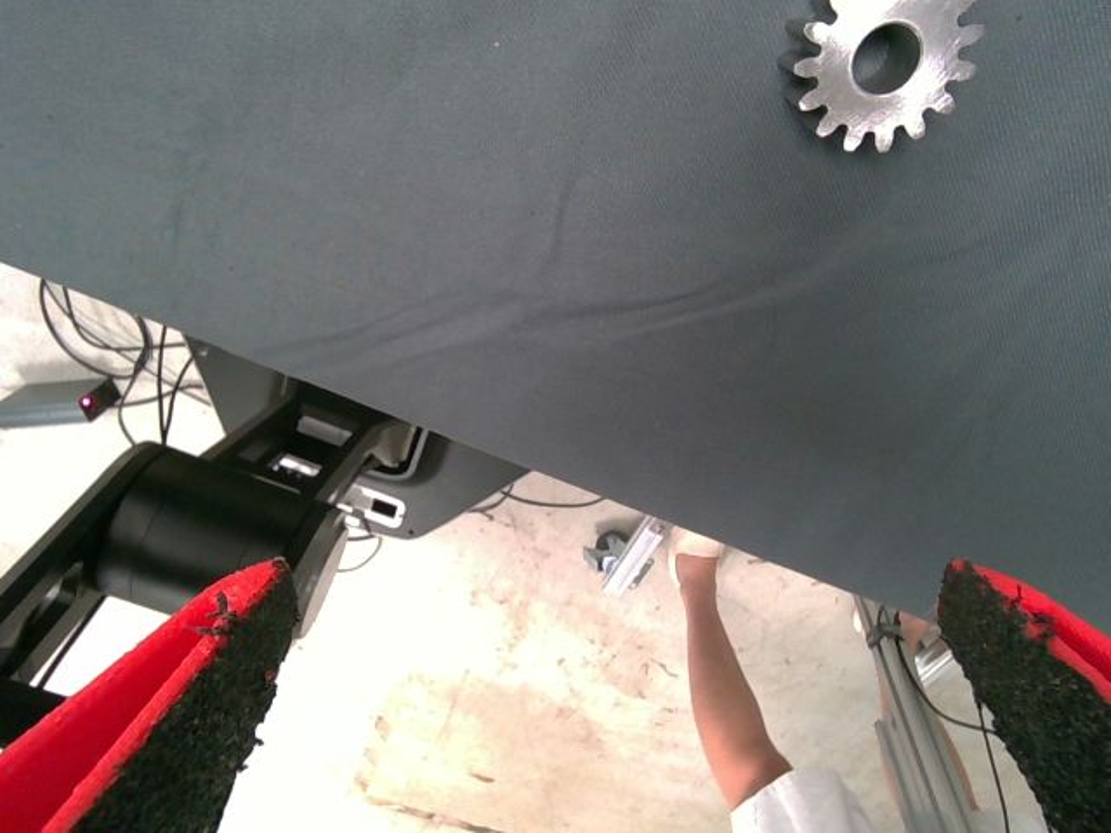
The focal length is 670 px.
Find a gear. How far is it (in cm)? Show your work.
Location: (889, 113)
Edges: (799, 76), (971, 76)
Span in pixels = 971 - 799 = 172 px
Actual span ≈ 4.1 cm
Depth = focal length * actual span / span in pixels = 670 * 4.1 / 172 = 16.0 cm
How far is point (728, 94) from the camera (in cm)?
18.3
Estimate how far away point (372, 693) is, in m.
1.825
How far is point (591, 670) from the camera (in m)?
1.677
